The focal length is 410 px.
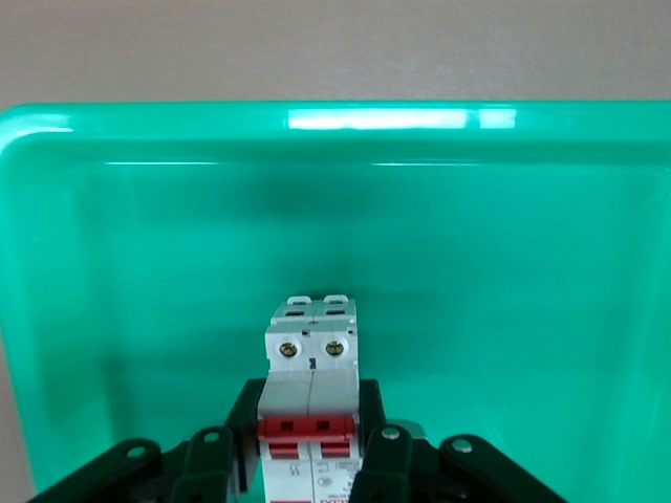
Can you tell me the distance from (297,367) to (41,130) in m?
0.141

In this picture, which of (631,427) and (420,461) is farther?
(631,427)

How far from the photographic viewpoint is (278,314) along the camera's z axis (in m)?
0.169

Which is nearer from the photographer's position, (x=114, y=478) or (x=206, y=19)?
(x=114, y=478)

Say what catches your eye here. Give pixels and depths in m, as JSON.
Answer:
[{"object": "green plastic tray", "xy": [126, 262], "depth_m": 0.207}, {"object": "white-grey red-levered circuit breaker", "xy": [309, 393], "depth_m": 0.143}]

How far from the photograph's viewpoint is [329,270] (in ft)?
0.661

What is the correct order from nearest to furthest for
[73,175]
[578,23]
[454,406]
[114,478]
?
[114,478] → [578,23] → [73,175] → [454,406]

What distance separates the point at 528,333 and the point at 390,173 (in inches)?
4.22

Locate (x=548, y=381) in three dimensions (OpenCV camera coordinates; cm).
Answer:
(11.0, 6.7, 21.0)

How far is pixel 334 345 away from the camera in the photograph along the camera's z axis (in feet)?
0.508

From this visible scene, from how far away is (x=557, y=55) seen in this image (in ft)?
0.564

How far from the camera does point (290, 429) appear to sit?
5.29 inches

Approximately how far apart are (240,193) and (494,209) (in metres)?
0.120

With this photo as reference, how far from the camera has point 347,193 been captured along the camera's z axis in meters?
0.191

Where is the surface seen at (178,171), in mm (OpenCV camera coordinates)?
(-76, -39, 193)

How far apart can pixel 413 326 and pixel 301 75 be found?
5.16 inches

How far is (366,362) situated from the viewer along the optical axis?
21.3 cm

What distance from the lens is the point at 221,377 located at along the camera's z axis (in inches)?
8.67
